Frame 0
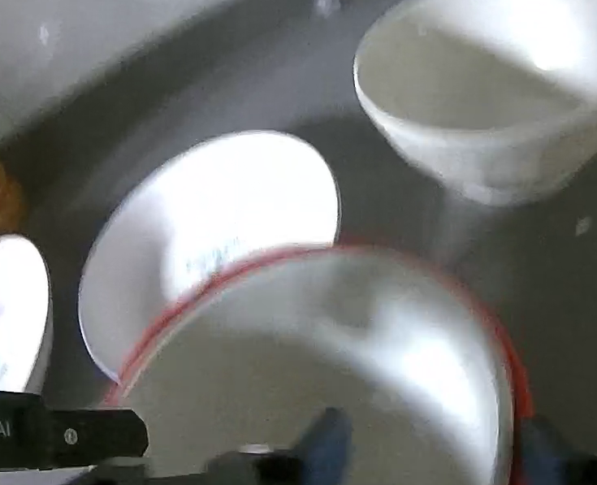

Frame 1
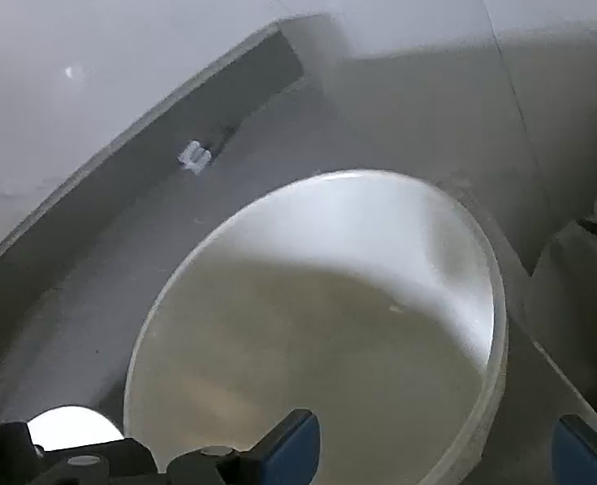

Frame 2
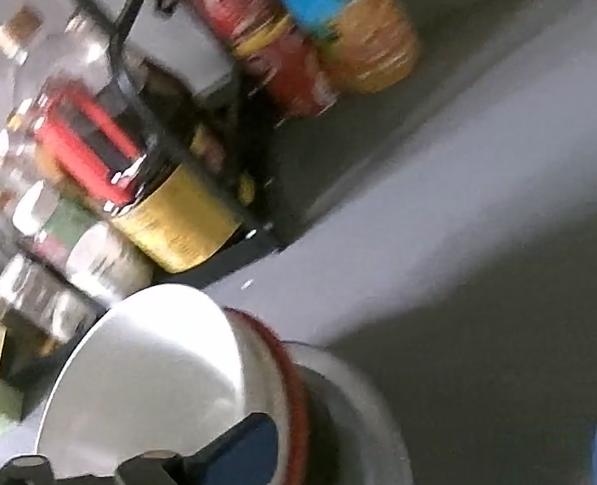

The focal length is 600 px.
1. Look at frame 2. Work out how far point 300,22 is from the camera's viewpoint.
The estimated depth of point 300,22 from the camera is 44.8 centimeters.
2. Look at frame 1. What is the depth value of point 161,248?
Point 161,248 lies at roughly 38.9 centimeters from the camera.
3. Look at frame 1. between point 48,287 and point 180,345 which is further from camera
For point 48,287 versus point 180,345, the deeper object is point 48,287.
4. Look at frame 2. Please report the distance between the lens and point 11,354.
The distance from the camera to point 11,354 is 57.9 centimeters.
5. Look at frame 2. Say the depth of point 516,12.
Point 516,12 lies at roughly 46.2 centimeters from the camera.
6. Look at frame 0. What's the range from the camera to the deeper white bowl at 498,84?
The deeper white bowl at 498,84 sits 33.5 centimeters from the camera.
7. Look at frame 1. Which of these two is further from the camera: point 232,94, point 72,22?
Of the two, point 232,94 and point 72,22, the farther is point 232,94.
